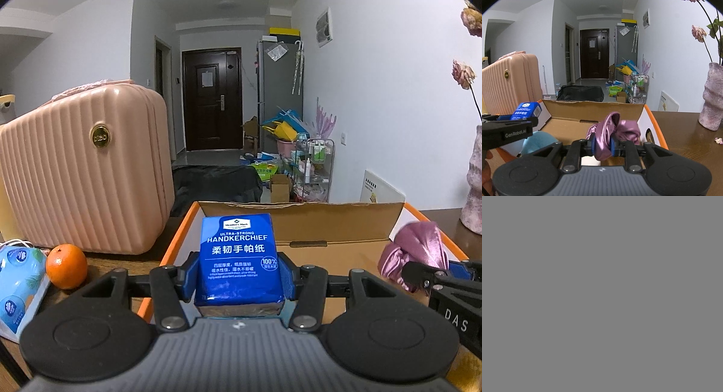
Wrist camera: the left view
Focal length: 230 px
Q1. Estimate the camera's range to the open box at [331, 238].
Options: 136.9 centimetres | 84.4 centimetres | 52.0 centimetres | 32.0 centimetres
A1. 32.0 centimetres

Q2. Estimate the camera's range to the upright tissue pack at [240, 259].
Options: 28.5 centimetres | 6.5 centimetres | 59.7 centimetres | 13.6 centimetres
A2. 13.6 centimetres

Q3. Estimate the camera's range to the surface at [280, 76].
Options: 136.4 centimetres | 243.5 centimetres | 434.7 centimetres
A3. 243.5 centimetres

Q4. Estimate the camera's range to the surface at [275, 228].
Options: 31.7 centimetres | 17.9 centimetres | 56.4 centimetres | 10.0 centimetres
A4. 31.7 centimetres

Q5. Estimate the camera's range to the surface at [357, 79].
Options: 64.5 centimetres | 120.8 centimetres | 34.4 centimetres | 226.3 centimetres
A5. 120.8 centimetres

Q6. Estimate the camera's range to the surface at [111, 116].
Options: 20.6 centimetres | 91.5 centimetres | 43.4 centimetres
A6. 20.6 centimetres

